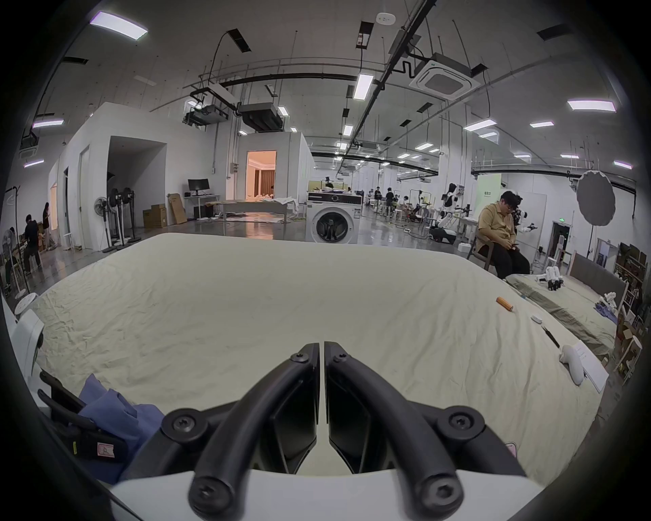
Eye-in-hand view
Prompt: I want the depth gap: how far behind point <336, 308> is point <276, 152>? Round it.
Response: 5.5 m

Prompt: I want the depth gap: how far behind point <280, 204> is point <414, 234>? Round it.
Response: 3.2 m

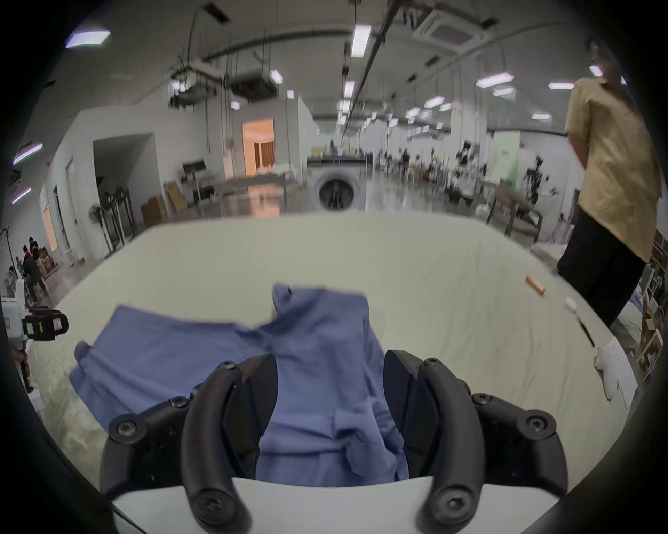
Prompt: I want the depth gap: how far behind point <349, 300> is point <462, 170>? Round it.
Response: 3.2 m

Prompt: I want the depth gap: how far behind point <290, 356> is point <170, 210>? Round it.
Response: 3.6 m

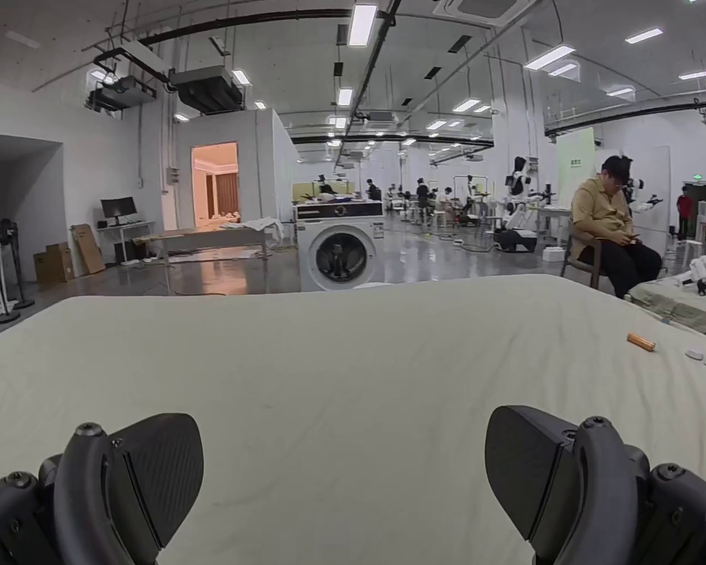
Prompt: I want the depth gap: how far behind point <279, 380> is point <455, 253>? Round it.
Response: 4.1 m

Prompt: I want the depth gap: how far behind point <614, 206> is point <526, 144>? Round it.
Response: 4.2 m

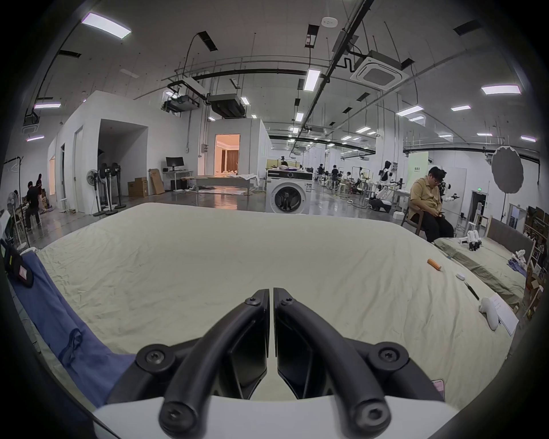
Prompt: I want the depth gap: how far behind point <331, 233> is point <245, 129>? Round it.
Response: 5.3 m

